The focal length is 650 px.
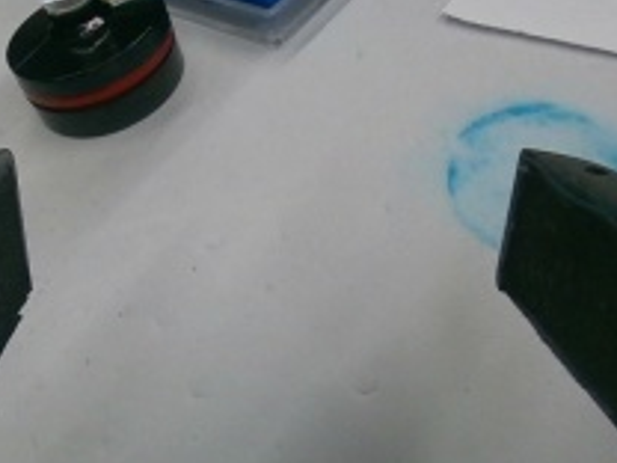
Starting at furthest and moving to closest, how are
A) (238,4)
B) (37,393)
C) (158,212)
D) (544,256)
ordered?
(238,4), (158,212), (37,393), (544,256)

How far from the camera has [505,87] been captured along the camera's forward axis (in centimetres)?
18.1

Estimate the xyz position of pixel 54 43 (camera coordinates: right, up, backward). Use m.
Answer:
(-0.077, 0.057, -0.188)

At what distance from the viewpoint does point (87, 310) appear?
0.16 metres

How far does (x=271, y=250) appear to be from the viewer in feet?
0.53

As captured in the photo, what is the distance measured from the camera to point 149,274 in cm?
16.2

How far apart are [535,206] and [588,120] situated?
81 mm

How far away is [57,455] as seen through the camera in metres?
0.14

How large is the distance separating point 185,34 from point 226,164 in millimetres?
68

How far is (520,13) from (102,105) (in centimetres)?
12.7

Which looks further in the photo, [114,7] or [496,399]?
[114,7]

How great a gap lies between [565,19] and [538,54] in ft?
0.05

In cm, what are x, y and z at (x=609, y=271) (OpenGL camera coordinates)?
(3.8, -0.5, -8.7)

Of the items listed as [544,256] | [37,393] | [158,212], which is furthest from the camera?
[158,212]

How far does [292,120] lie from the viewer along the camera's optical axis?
18.7 cm

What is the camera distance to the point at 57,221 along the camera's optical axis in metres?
0.18

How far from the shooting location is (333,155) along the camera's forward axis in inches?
6.95

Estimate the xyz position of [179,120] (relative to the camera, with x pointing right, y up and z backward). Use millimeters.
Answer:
(-40, 34, -196)

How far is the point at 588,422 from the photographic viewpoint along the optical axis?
12.7cm

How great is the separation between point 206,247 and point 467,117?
7.7cm

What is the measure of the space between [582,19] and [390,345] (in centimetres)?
11.5

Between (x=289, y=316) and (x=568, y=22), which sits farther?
(x=568, y=22)

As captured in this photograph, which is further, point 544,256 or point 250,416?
point 250,416
